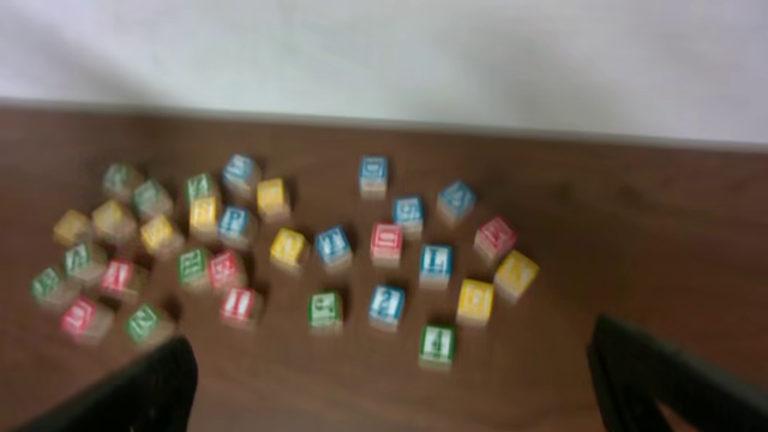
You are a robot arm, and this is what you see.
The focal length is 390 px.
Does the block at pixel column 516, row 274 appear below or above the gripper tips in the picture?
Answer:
above
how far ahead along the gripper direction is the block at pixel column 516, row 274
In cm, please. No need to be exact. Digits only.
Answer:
25
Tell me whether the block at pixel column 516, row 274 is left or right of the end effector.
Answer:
right
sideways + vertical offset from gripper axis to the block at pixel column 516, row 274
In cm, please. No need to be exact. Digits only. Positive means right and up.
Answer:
(13, -14)
